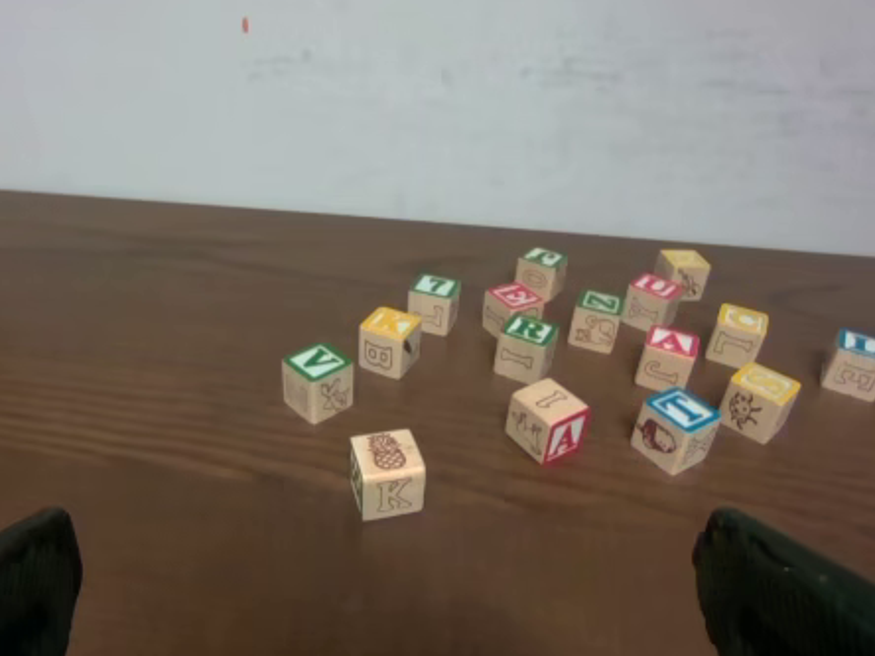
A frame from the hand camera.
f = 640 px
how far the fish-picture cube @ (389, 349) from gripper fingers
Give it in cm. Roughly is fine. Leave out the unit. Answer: 30
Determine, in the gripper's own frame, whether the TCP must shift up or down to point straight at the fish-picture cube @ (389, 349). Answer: down
